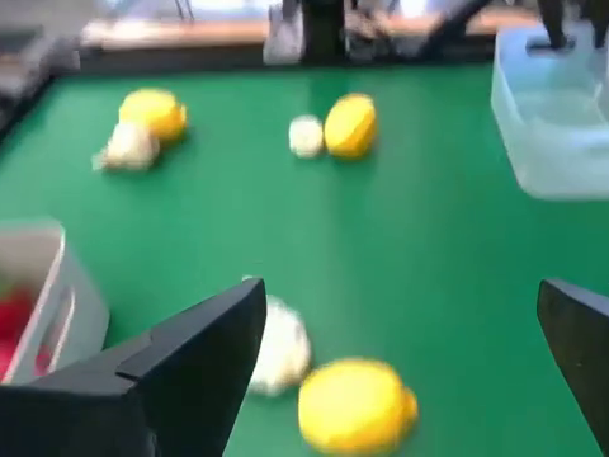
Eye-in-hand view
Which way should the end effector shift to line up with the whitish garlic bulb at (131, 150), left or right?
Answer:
left
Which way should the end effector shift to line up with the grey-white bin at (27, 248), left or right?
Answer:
left
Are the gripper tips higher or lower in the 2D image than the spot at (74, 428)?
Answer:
higher
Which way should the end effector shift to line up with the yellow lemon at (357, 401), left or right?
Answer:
left
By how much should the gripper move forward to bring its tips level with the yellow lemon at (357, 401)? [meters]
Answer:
~0.09 m
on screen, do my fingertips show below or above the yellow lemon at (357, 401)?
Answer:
above
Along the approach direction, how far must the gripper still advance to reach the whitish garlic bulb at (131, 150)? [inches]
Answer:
~12 in
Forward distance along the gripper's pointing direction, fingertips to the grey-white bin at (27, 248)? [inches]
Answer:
~6 in
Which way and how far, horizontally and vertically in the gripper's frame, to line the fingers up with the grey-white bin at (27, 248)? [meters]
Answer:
0.24 m left; 0.05 m down
